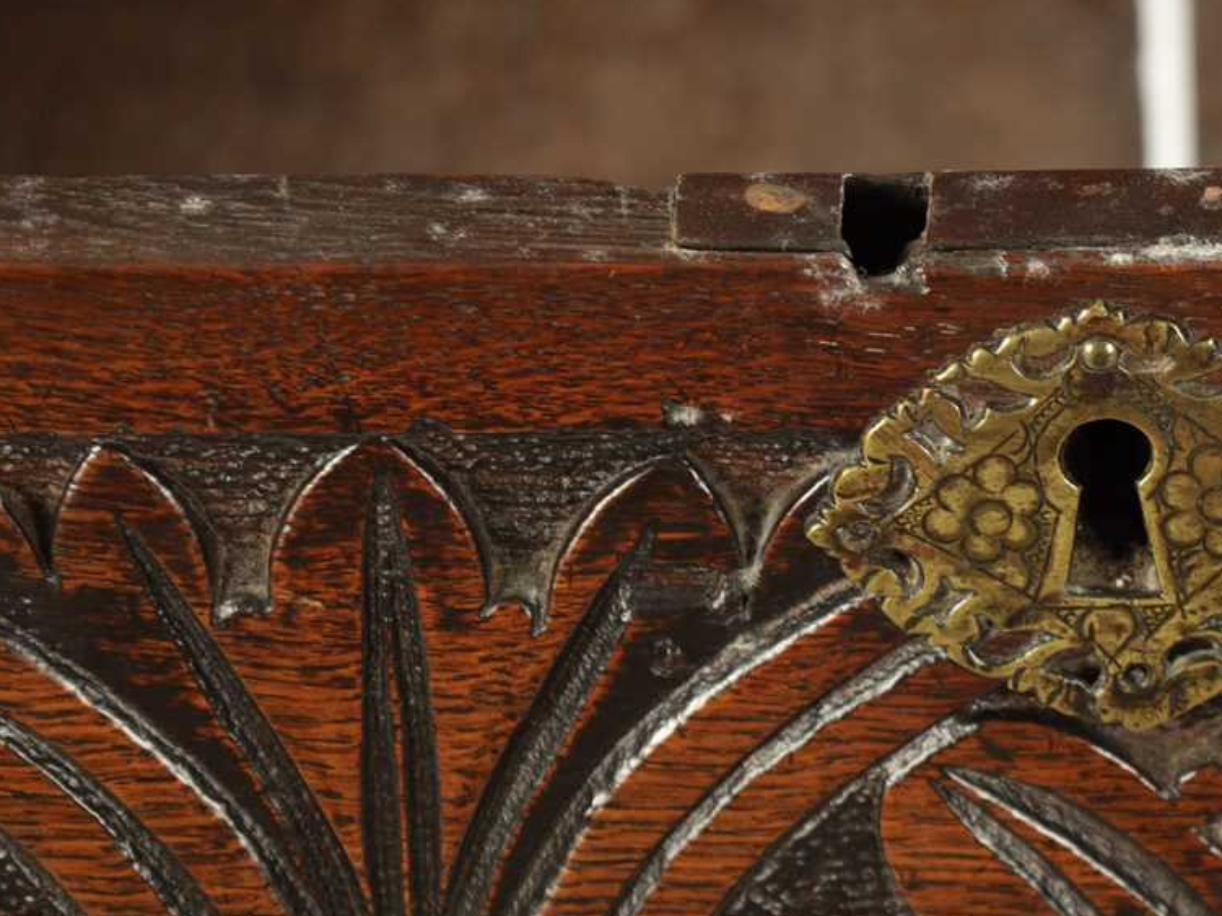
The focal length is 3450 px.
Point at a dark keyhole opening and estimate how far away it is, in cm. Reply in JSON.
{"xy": [1108, 510], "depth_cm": 43.1}
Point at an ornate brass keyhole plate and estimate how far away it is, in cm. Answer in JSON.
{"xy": [1115, 514], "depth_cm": 43.1}
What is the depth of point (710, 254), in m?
0.410
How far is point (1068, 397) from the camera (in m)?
0.415
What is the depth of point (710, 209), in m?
0.411
